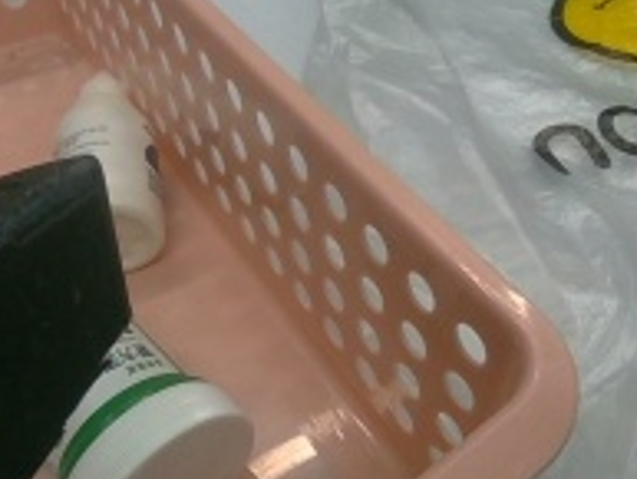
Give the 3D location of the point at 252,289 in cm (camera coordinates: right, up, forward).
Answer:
(-1.9, -1.5, 22.6)

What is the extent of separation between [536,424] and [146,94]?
18.7 centimetres

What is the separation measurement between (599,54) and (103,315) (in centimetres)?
27.7

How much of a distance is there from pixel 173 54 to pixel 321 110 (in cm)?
7.2

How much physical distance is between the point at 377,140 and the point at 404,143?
10 millimetres

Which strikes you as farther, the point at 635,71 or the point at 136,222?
the point at 635,71

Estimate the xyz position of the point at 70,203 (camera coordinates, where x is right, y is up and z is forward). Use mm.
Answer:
(-25, 4, 79)

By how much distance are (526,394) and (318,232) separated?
2.98 inches

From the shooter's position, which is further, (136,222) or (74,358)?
(136,222)

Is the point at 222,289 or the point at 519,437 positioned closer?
the point at 519,437

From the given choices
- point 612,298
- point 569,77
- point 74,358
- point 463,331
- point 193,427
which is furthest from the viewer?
point 569,77

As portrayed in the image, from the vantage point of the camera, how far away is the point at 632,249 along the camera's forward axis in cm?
22.9

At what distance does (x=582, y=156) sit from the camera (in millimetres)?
260

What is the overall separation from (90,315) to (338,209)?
0.265ft

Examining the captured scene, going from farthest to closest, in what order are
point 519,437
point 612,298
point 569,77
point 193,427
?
point 569,77
point 612,298
point 193,427
point 519,437

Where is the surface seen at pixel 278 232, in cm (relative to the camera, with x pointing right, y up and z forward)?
(-1.0, 0.2, 19.4)

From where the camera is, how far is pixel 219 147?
0.681 feet

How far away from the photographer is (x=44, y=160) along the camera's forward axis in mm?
271

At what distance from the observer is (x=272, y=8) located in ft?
1.11

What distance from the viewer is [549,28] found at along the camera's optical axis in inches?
12.43

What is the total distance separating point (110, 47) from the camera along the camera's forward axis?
266 millimetres

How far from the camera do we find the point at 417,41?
315mm

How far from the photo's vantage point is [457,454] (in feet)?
0.33
